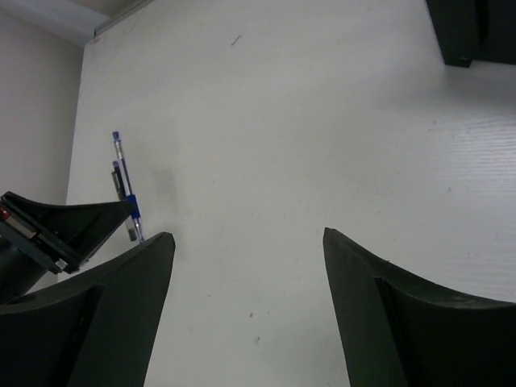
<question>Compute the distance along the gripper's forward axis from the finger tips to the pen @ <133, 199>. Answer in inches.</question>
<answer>Roughly 6.7 inches.</answer>
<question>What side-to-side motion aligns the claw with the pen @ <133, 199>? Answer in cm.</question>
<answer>15.0 centimetres to the left.</answer>
